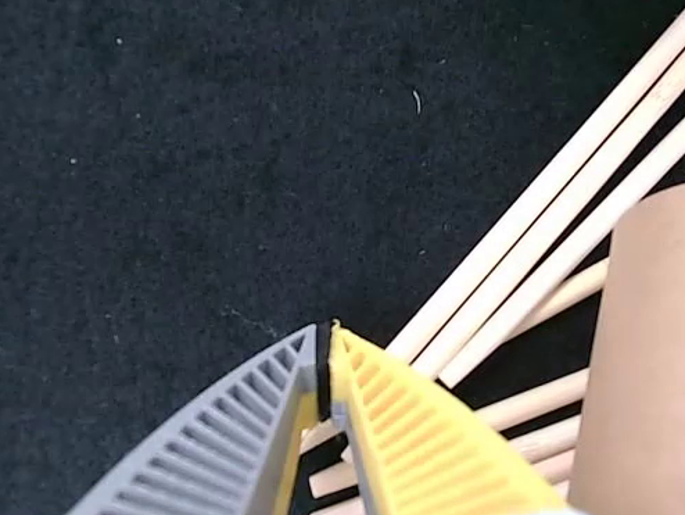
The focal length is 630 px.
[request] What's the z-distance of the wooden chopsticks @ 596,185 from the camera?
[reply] Approximately 13.3 cm
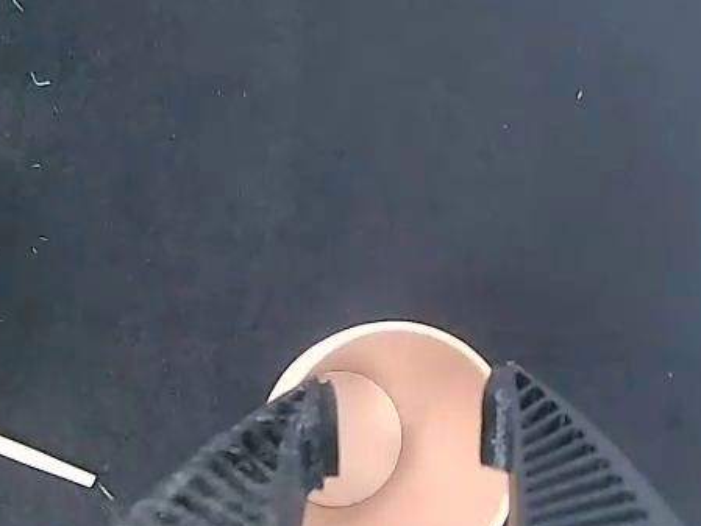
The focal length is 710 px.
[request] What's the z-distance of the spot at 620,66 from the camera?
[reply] Approximately 35.6 cm
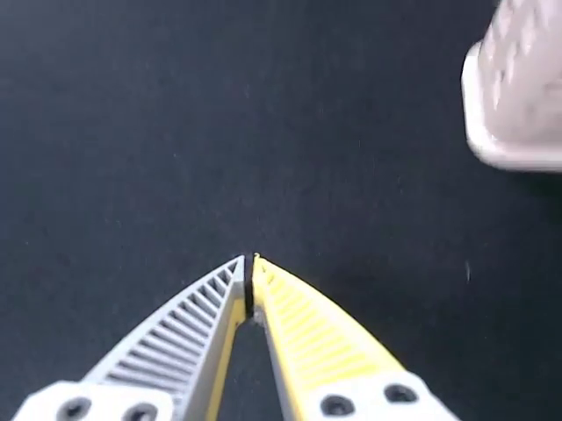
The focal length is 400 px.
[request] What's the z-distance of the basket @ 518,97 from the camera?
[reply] Approximately 16.0 cm
